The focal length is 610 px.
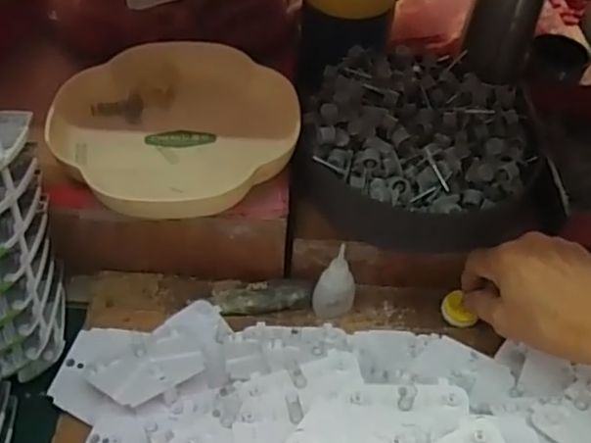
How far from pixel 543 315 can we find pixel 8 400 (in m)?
0.384

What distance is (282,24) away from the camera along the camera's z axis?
24.14 inches

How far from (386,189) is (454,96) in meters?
0.143

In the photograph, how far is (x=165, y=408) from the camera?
43.2 centimetres

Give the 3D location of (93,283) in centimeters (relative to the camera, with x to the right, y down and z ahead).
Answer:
(-18.0, 5.5, 54.5)

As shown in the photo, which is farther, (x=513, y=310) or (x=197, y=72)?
(x=197, y=72)

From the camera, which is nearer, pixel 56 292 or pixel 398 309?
pixel 56 292

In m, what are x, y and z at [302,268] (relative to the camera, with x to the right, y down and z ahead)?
(0.006, 0.041, 0.538)

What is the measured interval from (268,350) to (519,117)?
31.0cm

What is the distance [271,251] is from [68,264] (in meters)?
0.183

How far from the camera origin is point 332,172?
1.648 feet

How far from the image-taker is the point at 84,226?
491 mm

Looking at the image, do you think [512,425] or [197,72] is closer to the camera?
[512,425]

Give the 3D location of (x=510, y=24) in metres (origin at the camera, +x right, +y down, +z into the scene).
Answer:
(0.200, -0.184, 0.570)

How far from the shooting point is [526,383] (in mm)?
462

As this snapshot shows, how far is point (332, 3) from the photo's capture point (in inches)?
23.51

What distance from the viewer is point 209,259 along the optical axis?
0.530m

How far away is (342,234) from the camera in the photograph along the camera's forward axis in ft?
1.709

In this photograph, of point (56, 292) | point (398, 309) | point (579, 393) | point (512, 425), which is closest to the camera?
point (512, 425)

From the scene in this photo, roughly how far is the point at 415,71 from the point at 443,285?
207mm

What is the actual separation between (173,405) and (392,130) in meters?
0.285

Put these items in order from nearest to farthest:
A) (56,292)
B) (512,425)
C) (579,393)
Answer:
(512,425), (579,393), (56,292)

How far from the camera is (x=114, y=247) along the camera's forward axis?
51.1 centimetres
